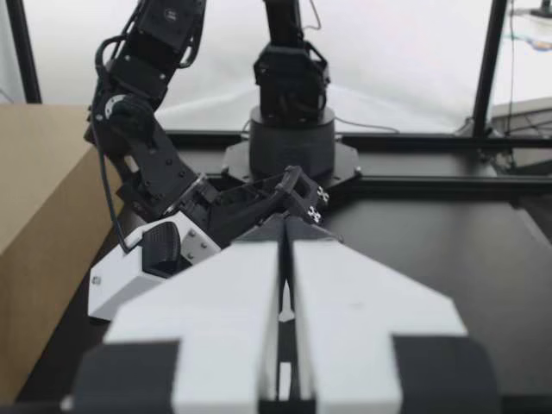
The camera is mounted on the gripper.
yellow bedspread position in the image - no yellow bedspread in this image
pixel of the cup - cup not visible
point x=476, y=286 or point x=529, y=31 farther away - point x=529, y=31
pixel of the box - x=39, y=216
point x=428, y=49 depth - 92.4 cm
